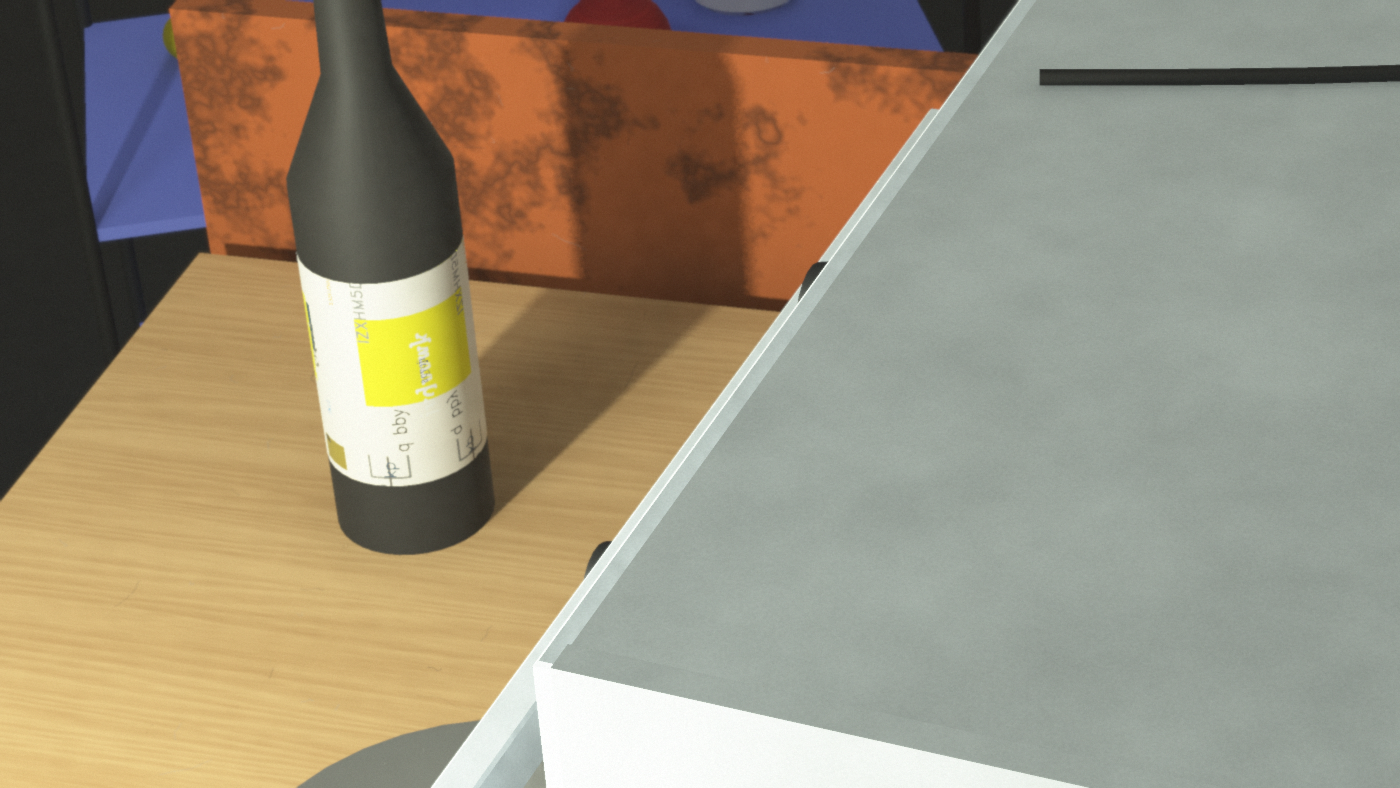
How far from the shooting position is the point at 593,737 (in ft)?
2.185

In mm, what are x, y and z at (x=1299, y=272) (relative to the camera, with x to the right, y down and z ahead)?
(146, -30, 772)

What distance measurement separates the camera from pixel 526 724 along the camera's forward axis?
0.846m

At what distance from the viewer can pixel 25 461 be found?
288.9 centimetres

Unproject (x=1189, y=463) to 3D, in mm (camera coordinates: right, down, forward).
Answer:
(109, 16, 708)

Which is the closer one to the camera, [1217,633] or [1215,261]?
[1217,633]

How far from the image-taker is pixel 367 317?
142.2cm

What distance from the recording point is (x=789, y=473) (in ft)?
2.344

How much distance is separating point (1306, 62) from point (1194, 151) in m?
0.058

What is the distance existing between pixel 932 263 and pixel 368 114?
2.093ft

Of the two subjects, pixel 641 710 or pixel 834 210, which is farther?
pixel 834 210

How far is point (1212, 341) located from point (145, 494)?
894 millimetres

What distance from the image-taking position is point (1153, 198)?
806 mm

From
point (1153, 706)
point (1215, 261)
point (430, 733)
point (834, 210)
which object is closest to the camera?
point (1153, 706)

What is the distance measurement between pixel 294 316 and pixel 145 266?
5.014 feet

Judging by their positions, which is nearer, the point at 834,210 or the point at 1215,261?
the point at 1215,261

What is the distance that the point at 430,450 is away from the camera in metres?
1.465

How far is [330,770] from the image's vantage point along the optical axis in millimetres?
1343

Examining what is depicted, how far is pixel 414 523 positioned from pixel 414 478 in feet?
0.084

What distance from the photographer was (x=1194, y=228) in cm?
79.3

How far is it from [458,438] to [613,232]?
0.259 m

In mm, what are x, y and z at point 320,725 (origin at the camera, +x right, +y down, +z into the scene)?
(-167, 146, 1392)

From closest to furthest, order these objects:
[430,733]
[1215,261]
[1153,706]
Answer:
1. [1153,706]
2. [1215,261]
3. [430,733]
